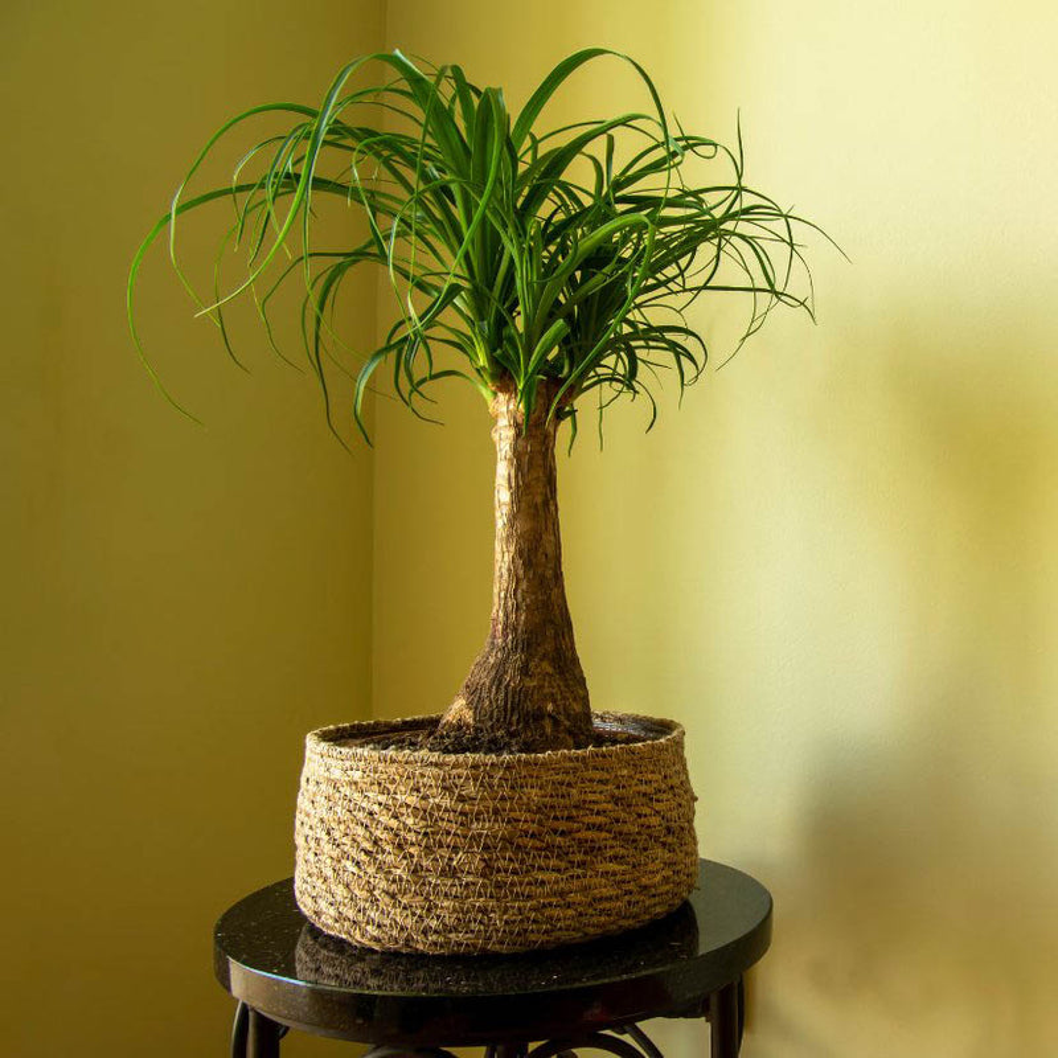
longest dimension the thick plant trunk located at (523,606)
(Unit: centimeters)
23.8
Judging by the image, how wide do you think the houseplant located at (538,347) is in centimeters?
41.7
If you measured the woven seagrass basket located at (493,840) with a tape, what would you get along its longest side in centimeters?
23.4
How long is the basket rim located at (404,757) in actual size in centimeters?
23.5
Distance, the basket rim located at (404,757) to the houseplant located at (538,347) in centimeters?
26.7
